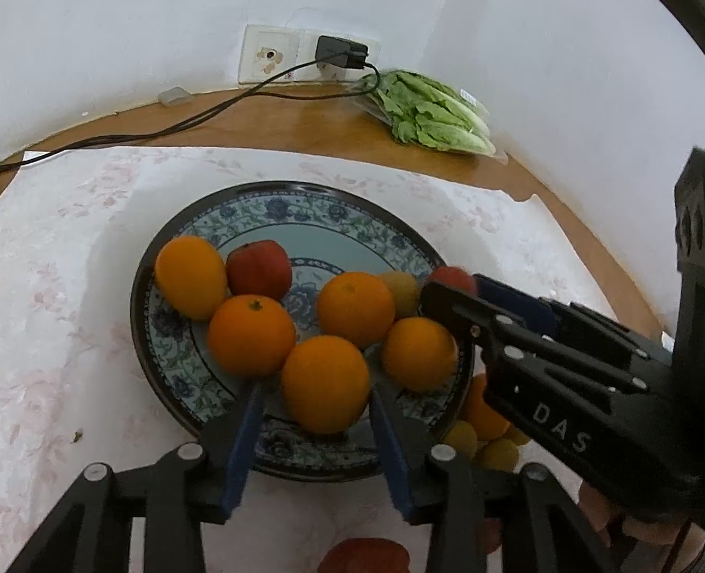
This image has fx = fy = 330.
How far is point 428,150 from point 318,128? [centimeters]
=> The distance is about 14.6cm.
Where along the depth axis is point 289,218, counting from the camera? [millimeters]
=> Maybe 200mm.
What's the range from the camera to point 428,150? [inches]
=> Approximately 15.2in.
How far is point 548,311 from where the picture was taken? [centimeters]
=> It's about 14.3cm away.
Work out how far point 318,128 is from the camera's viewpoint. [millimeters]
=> It's roughly 330mm from the lens.
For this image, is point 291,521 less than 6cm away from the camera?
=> no
